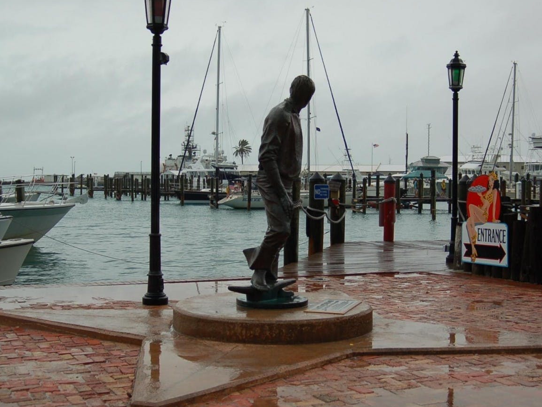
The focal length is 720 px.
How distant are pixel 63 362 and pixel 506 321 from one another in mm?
4652

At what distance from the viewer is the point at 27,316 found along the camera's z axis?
24.3 feet

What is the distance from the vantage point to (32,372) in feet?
18.4

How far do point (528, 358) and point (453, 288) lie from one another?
169 inches

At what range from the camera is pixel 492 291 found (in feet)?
33.2

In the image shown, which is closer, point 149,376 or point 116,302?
point 149,376

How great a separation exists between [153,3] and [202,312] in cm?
394

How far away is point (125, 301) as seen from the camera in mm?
8996

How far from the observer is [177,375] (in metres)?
5.31

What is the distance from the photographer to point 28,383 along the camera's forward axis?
532cm

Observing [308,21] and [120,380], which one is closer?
[120,380]

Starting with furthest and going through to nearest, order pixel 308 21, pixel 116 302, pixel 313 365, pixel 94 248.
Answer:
pixel 308 21 > pixel 94 248 > pixel 116 302 > pixel 313 365

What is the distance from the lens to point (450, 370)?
5.65 metres

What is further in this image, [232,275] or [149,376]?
[232,275]

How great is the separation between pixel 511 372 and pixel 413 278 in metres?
5.92

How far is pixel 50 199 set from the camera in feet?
95.2

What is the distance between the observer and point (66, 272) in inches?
906

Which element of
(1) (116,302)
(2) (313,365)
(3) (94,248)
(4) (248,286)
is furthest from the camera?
(3) (94,248)

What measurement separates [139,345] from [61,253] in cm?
2340

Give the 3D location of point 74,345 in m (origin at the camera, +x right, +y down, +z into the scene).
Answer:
(-1.76, 1.27, 6.52)

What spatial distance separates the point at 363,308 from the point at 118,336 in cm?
233

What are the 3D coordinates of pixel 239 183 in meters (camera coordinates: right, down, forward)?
(-3.31, -2.09, 75.33)

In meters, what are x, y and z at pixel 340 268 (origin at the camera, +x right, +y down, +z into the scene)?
(1.24, 1.16, 12.75)
